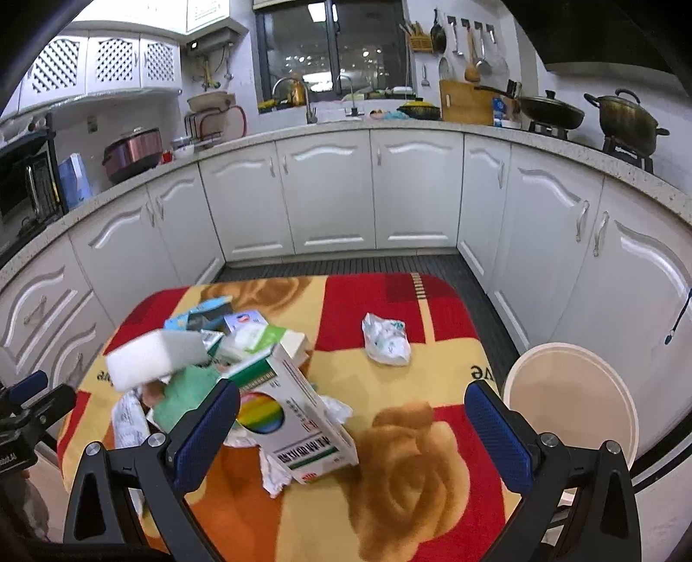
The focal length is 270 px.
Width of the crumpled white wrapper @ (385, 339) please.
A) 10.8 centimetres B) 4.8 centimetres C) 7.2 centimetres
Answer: B) 4.8 centimetres
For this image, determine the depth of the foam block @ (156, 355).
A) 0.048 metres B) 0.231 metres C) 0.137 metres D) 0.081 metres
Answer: C) 0.137 metres
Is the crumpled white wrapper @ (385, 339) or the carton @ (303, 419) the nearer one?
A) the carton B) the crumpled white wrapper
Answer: A) the carton
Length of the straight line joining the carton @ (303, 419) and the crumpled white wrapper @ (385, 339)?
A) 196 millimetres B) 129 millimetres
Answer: B) 129 millimetres
